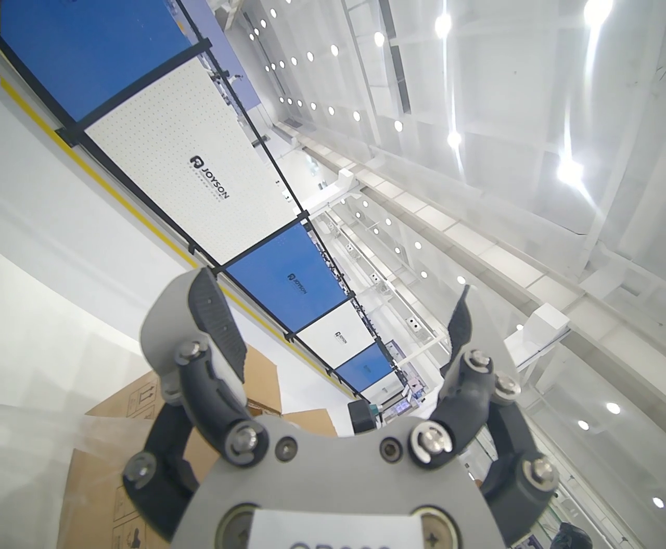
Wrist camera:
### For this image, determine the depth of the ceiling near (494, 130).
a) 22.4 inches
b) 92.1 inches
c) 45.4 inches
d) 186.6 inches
d

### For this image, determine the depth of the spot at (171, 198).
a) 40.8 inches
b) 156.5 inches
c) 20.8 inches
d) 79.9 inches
d

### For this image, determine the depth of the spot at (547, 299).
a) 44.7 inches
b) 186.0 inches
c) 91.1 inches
b

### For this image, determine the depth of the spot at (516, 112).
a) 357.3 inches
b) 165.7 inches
b

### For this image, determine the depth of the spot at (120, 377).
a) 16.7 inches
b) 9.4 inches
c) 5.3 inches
a

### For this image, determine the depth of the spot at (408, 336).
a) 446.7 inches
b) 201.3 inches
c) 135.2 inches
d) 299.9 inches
d

